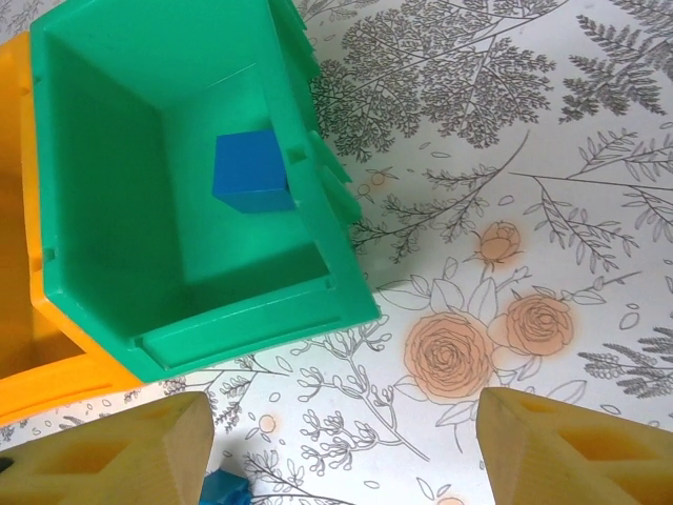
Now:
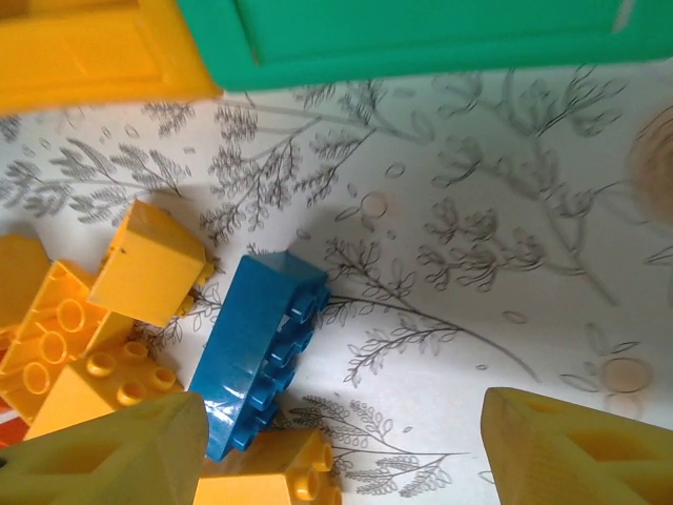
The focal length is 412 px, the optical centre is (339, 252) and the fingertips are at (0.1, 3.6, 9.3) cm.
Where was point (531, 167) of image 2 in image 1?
[353, 378]
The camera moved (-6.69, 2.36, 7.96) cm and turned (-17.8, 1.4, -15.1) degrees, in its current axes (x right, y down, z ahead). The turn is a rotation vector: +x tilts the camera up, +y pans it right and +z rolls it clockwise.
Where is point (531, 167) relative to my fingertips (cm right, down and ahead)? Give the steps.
In image 1: (353, 378)
Lens distortion: small
With the camera's turn undone = (353, 378) rotated by (17.8, -1.4, 15.1) degrees = (327, 246)
Disparity in x = 327 - 531 = -204 px
Pixels from centre = 327 - 339 = -12 px
Depth = (focal length * move right - pixels from centre * move ahead) / disparity = (412 * (-6.69) - (-12) * 7.96) / (-204) = (-2756.28 - (-95.52)) / (-204) = -2660.76 / (-204) = 13.0 cm
Right of the camera = (x - centre x) * depth / focal length = (531 - 339) * 13.0 / 412 = 6.1 cm
Down from the camera = (y - centre y) * depth / focal length = (167 - 252) * 13.0 / 412 = -2.7 cm
Offset = (right, down, depth) - fingertips = (6.1, -2.7, 13.0) - (0.1, 3.6, 9.3) = (6.0, -6.3, 3.7) cm
Would the fingertips close on that exact spot? no
